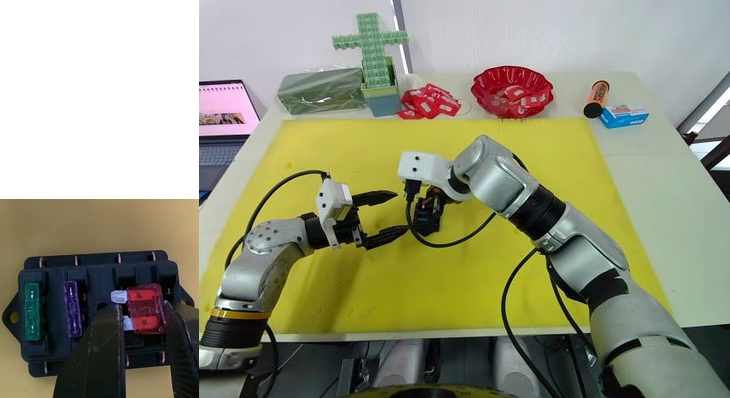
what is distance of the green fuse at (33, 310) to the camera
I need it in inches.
4.2
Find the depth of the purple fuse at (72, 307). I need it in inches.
4.3
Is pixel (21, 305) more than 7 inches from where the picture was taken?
no
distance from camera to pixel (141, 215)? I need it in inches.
5.3
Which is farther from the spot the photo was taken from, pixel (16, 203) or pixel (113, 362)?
pixel (16, 203)
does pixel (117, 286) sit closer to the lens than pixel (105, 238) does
yes
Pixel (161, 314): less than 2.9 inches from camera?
no
